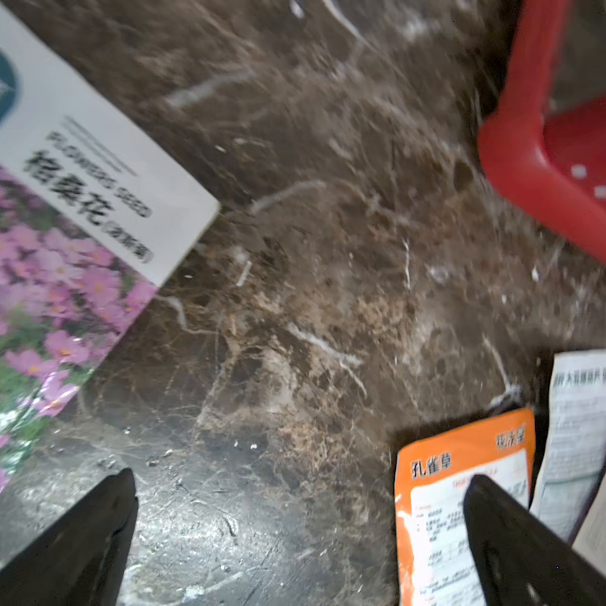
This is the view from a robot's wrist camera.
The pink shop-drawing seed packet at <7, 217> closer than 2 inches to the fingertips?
no
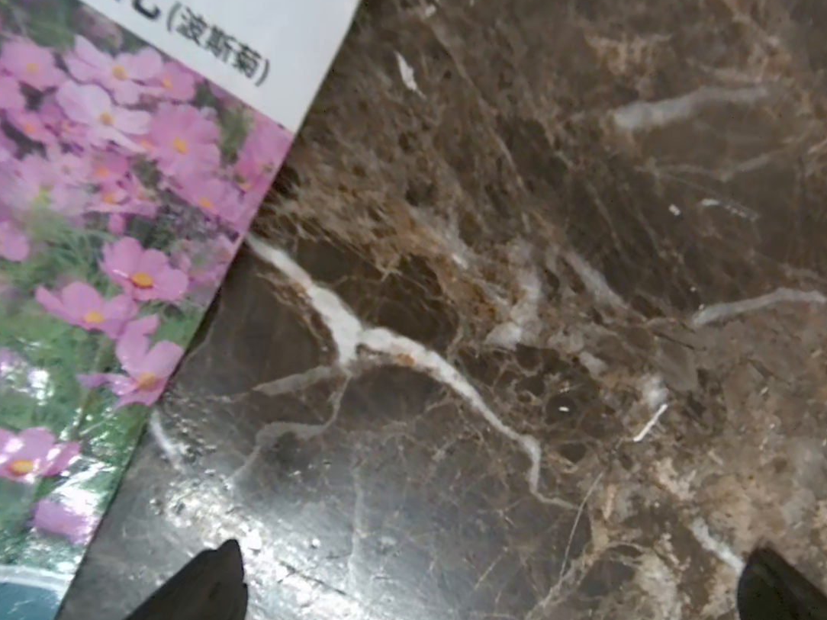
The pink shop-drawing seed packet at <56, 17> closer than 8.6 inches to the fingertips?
yes
